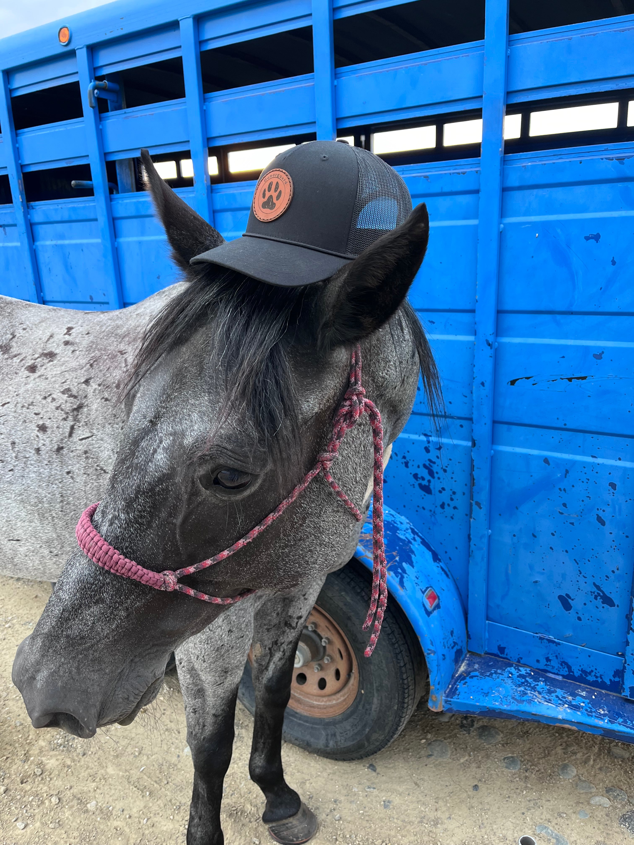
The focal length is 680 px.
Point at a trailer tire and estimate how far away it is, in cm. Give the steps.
Position in the image: (374, 678)
Edges: (340, 758), (367, 570)
Size in the image = sqrt((367 - 340)^2 + (758 - 570)^2) = 190 px
True size ≈ 67.0 cm
Depth = focal length * true size / size in the image = 680 * 67.0 / 190 = 239.8 cm
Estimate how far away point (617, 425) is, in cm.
196.6
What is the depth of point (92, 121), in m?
2.67
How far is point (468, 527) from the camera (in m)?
2.30
